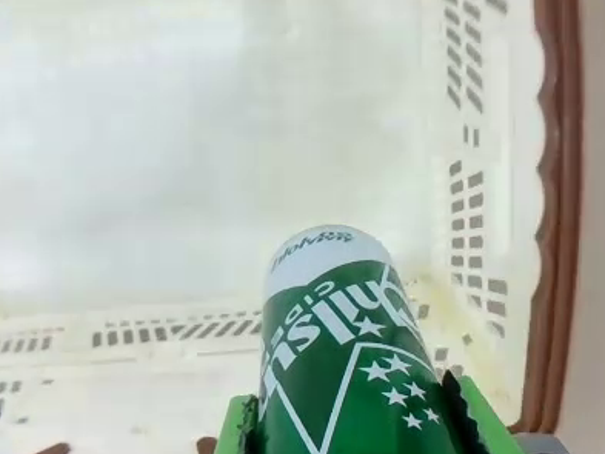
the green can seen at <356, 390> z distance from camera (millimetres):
120
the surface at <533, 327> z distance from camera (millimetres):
203
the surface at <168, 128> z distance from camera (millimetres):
379
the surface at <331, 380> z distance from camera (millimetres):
124
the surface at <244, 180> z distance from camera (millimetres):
389
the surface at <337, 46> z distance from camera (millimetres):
367
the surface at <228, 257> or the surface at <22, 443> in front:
surface at <22, 443>
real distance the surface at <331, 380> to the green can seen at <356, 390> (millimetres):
7
